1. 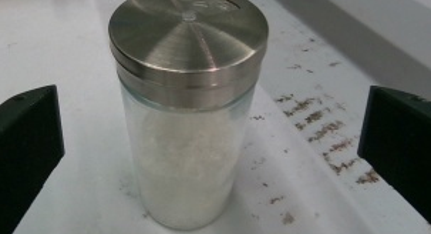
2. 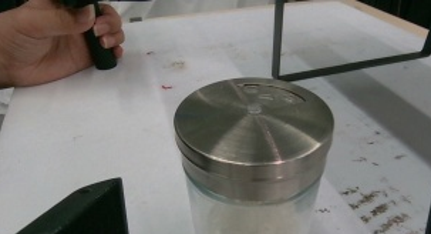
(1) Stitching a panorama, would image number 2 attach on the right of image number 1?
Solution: no
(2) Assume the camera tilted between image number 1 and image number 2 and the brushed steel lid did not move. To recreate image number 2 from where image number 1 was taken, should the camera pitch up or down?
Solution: up
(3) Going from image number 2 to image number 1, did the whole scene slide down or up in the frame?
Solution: up
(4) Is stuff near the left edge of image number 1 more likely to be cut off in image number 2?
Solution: no
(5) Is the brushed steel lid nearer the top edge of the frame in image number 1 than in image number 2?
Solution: yes
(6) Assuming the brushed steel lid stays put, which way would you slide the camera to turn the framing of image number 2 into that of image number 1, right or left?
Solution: right
